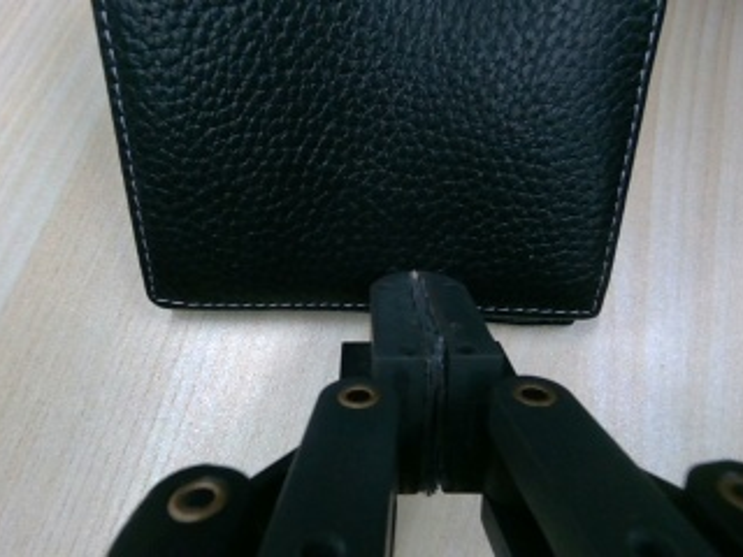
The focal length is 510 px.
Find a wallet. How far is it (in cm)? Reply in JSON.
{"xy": [365, 140], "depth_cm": 9.3}
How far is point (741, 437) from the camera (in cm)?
11.1
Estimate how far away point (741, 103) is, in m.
0.14
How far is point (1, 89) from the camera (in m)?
0.13
